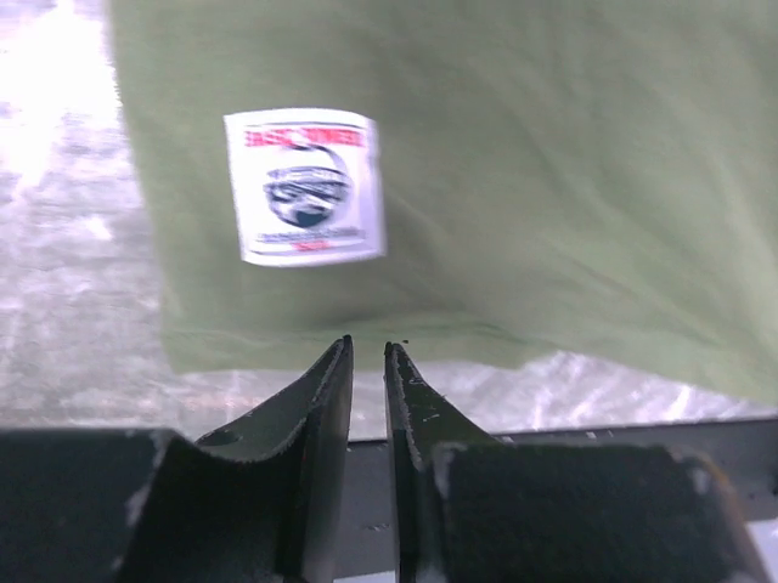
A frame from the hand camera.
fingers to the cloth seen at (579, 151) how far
Roughly 9.7 centimetres

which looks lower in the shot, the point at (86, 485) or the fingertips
The point at (86, 485)

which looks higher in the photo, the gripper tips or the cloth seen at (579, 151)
The cloth seen at (579, 151)

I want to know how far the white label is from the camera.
Roughly 11.7 centimetres

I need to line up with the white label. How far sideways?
Left by 1.5 centimetres

